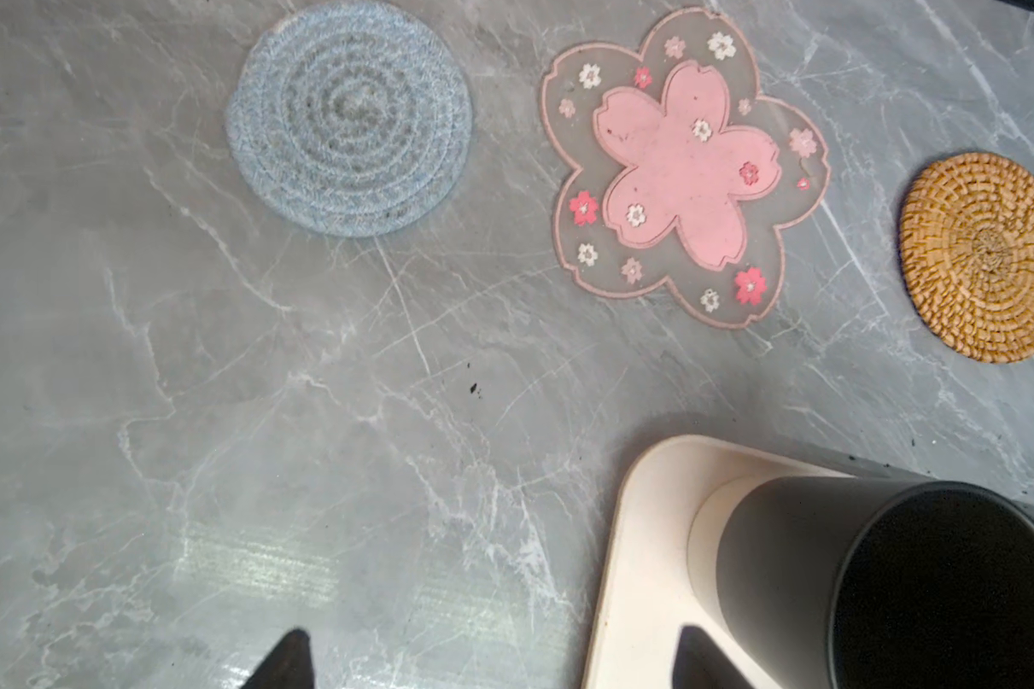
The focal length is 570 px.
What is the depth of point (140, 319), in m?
0.24
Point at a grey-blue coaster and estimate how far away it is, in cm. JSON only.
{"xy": [347, 114], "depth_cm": 26.3}
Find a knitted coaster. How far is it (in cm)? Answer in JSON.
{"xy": [985, 242], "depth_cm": 30.6}
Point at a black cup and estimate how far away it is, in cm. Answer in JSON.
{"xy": [894, 594], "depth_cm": 23.6}
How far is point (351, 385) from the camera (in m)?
0.25
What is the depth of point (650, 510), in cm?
26.3
